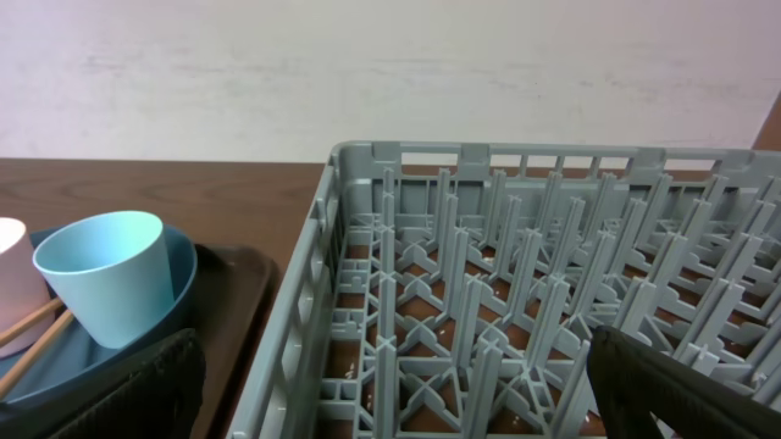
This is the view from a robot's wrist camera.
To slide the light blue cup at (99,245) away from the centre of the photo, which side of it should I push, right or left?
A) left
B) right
B
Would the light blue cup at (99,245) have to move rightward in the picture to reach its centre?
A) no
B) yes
B
